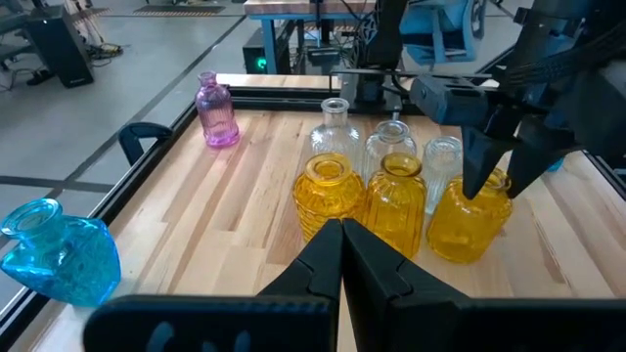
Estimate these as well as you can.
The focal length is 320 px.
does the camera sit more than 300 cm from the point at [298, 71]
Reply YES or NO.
NO.
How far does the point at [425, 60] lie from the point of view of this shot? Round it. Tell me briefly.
Approximately 211 cm.
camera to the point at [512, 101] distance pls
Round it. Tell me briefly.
Close to 23 cm.
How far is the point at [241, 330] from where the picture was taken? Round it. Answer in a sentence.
The point at [241, 330] sits about 4 cm away.
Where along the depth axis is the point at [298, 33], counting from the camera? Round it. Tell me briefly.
Close to 261 cm.
